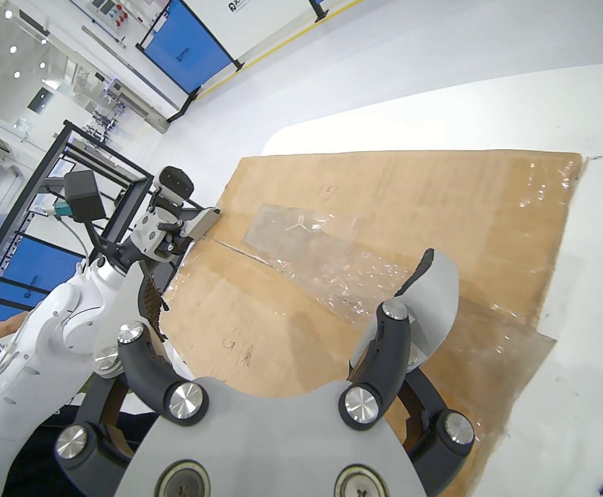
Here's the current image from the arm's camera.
[request] Find the depth of the spot at pixel (251,25). Round it.
[reply] Roughly 255 cm
[request] I need to know which of the spot at pixel (228,367) and the spot at pixel (163,104) is farther from the camera.
[reply] The spot at pixel (163,104)
[request] Would the spot at pixel (192,134) be more than 510 cm from the camera in this shot?
[reply] No
[request] How much farther into the scene does the spot at pixel (458,125) lie than the spot at pixel (491,329)? Round it.
[reply] Roughly 22 cm
